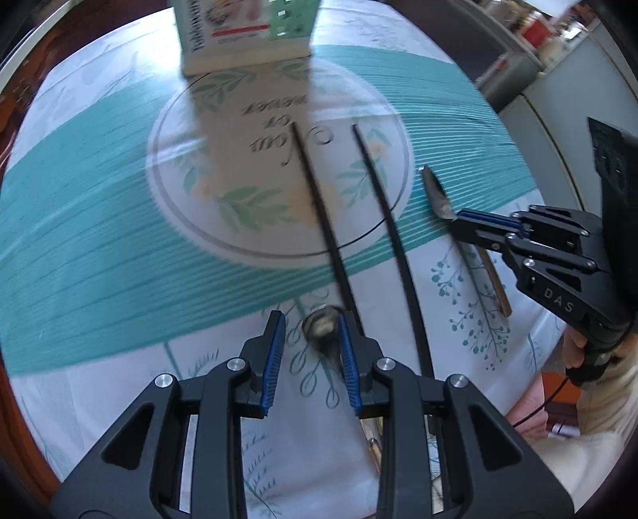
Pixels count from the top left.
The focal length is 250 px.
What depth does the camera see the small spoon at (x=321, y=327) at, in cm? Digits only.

12.0

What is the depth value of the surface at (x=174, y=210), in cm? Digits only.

12.1

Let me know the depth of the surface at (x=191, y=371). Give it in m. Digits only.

0.104

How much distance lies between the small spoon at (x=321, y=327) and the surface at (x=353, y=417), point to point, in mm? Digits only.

58

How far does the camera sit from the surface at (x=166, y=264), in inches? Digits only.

4.5

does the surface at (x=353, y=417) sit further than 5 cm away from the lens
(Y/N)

Y

